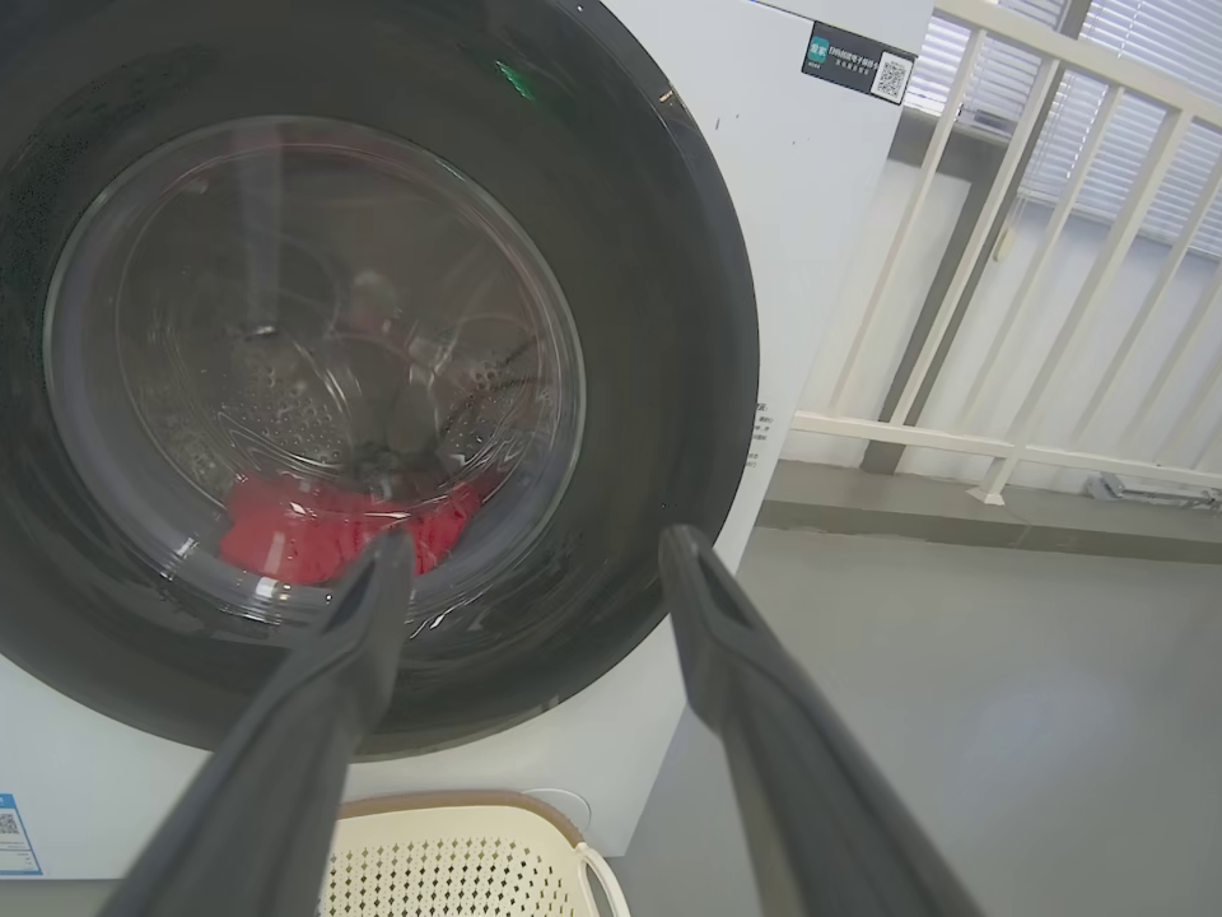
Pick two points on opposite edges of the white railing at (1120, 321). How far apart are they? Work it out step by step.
Real span ≈ 86.4 cm
Opposite edges: (1070, 468), (1198, 96)
Span in the image = sqrt((1198 - 1070)^2 + (468 - 96)^2) = 393 px
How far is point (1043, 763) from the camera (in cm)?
80.1
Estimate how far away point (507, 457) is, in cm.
41.8
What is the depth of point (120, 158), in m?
0.277
